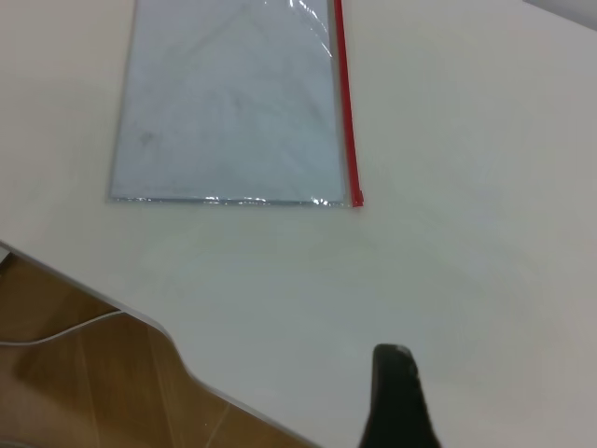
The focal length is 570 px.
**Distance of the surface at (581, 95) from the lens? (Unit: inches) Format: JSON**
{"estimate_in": 24.9}

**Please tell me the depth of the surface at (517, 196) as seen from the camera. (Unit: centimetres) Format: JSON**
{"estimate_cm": 56.0}

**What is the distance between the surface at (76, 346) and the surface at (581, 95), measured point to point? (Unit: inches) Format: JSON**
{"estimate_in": 43.8}

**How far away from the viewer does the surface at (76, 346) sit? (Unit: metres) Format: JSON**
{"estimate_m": 1.281}

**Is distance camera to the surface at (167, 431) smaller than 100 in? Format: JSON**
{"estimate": true}

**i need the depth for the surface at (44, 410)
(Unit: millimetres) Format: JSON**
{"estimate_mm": 1214}

